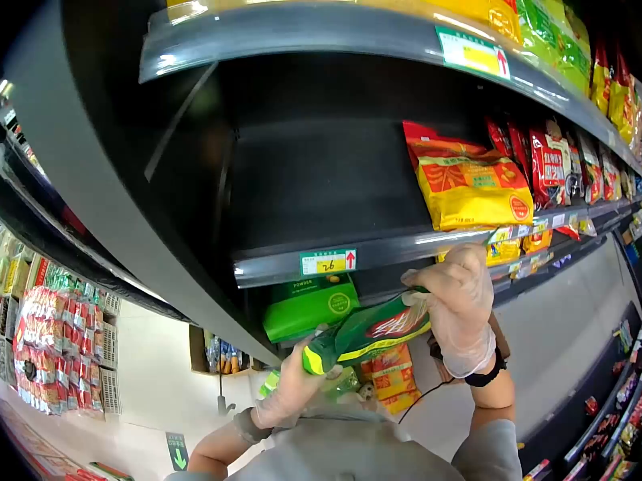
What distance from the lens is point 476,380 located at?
21.7 centimetres

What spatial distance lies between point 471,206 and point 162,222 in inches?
25.08

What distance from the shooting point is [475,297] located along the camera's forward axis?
155mm

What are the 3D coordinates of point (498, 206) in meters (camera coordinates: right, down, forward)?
(0.318, -0.063, 0.358)

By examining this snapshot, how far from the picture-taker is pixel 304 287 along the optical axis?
1.933ft

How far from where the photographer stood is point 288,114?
0.54 m

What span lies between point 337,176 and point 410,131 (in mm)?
246

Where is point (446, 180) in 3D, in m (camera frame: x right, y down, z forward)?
(0.230, -0.113, 0.406)

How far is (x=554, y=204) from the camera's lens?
1.411ft

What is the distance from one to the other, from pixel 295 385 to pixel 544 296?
1.93 metres

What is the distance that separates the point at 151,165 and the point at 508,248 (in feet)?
3.23

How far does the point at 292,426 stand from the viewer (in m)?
0.32

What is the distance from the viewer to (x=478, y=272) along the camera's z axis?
6.68 inches

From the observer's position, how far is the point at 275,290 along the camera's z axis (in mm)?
599

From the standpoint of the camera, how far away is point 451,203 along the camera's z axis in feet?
1.23

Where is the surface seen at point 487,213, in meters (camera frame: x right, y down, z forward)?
(0.288, -0.048, 0.358)
